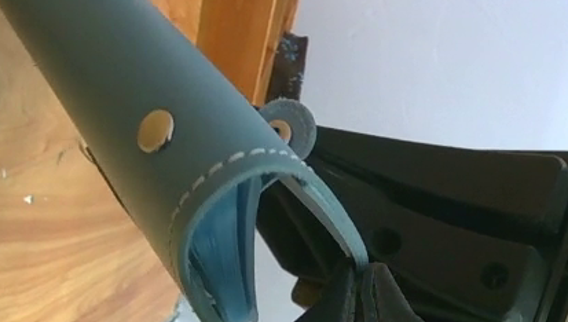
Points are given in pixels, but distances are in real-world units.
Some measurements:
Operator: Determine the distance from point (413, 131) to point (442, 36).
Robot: 0.134 m
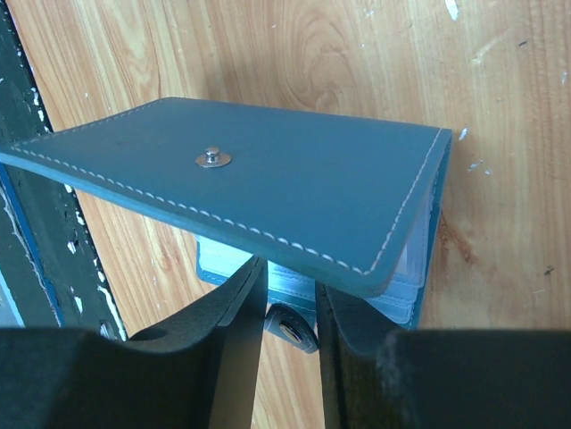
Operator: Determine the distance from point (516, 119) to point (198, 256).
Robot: 0.137 m
